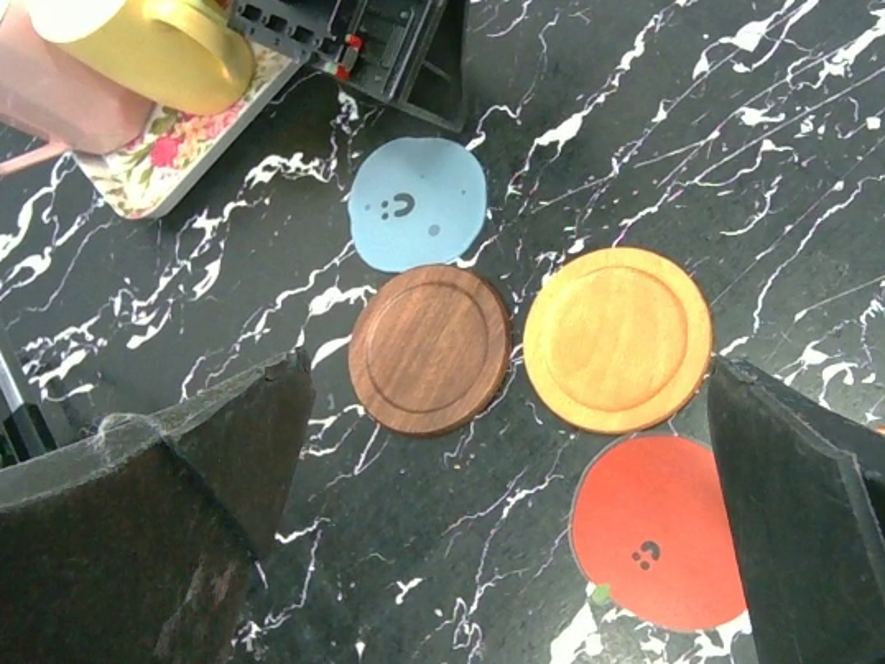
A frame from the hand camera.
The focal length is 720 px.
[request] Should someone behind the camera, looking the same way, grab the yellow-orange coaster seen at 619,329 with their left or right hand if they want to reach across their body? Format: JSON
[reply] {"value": "left"}
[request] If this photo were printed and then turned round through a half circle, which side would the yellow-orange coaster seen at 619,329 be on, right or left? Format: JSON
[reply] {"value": "left"}
